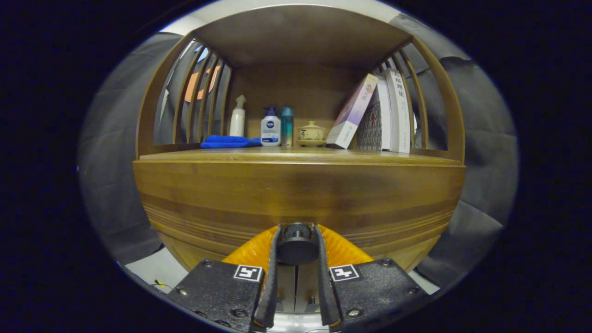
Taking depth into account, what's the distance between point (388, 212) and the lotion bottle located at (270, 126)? Straight-line distance, point (388, 212) to the lotion bottle located at (270, 126): 445mm.
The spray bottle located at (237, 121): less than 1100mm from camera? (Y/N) Y
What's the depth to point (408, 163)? Point (408, 163) lies at roughly 128mm from the camera.
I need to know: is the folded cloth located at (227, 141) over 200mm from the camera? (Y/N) Y
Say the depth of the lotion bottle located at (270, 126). The estimated depth of the lotion bottle located at (270, 126) from the camera is 474mm.
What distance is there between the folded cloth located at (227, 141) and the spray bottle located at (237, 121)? distance from the folded cloth located at (227, 141) to the spray bottle located at (237, 121) is roughly 147mm
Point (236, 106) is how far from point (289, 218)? The Euclidean distance from point (289, 218) to point (236, 106) measures 568mm.
